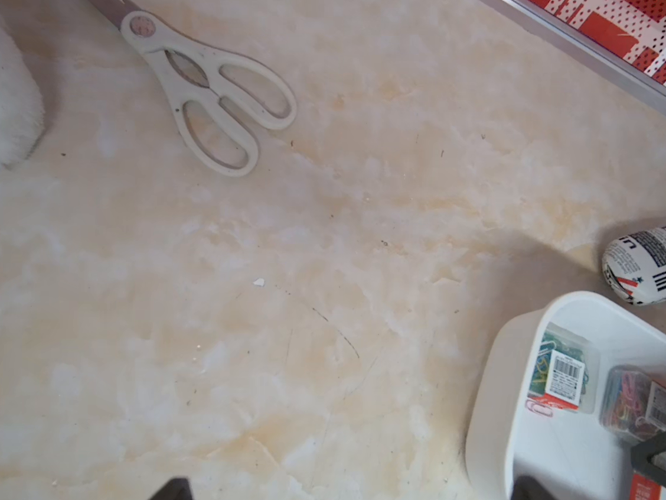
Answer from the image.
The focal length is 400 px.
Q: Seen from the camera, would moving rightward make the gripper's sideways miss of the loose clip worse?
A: No.
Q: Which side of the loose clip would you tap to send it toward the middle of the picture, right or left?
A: Right.
